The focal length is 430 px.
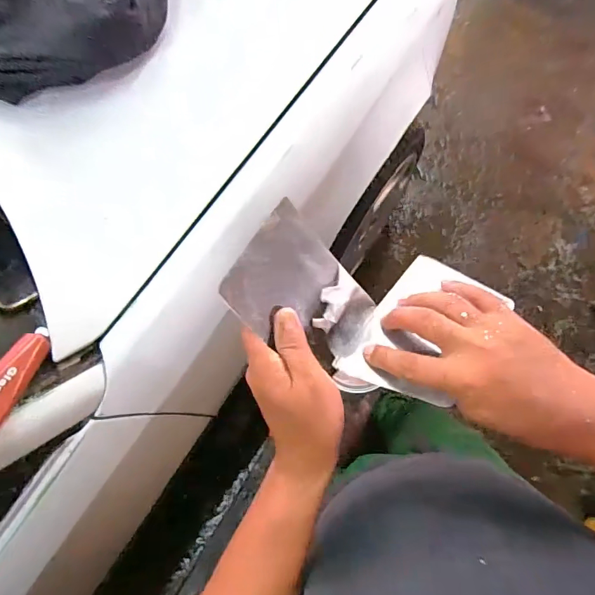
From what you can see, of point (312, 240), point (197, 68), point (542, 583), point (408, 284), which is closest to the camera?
point (542, 583)

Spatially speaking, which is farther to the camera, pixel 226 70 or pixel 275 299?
pixel 226 70

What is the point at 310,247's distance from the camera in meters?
0.349

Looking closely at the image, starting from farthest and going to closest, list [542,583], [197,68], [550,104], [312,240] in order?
[550,104] > [197,68] > [312,240] > [542,583]

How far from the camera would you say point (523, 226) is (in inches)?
61.15

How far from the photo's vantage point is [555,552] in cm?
28.0

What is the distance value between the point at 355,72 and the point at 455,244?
3.089ft

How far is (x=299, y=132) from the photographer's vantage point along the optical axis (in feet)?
2.325

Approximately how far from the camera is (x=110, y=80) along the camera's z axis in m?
0.673

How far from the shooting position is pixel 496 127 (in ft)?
5.443

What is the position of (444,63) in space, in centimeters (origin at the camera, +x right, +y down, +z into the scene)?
(56.5, -90.0, 164.3)

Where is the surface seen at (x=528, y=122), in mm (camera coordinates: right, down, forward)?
(878, -664, 1621)

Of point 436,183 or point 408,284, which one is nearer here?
point 408,284

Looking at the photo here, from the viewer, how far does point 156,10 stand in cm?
64.2

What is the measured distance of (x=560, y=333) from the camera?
1552 millimetres

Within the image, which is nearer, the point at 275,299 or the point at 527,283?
the point at 275,299

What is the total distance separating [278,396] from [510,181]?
1.568 metres

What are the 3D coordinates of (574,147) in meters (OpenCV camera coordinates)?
(1.008, -0.546, 1.554)

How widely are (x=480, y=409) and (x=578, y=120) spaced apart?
169.3cm

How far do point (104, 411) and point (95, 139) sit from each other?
1.324ft

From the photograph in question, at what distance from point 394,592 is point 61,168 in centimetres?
64.7

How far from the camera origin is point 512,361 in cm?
29.5

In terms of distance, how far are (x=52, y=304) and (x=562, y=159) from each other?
1.725 meters
